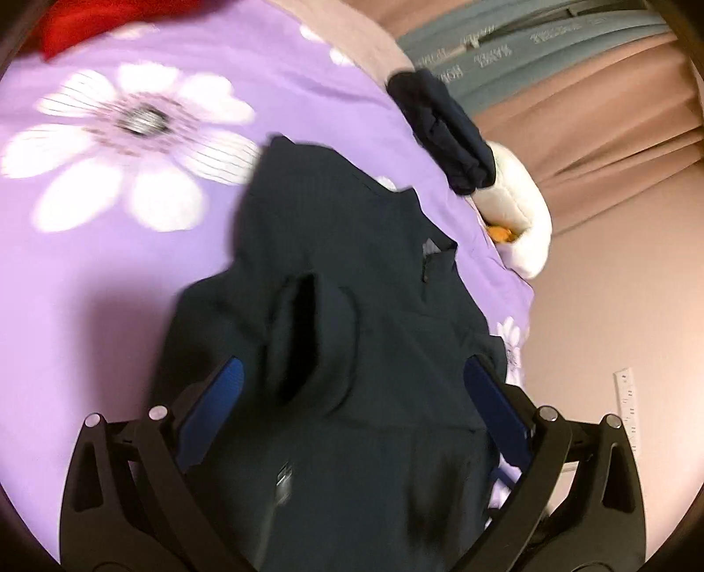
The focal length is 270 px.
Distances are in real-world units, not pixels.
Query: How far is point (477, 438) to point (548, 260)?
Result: Approximately 1.377 meters
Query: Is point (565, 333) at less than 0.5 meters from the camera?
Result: No
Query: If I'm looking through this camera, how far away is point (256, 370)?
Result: Approximately 0.170 meters
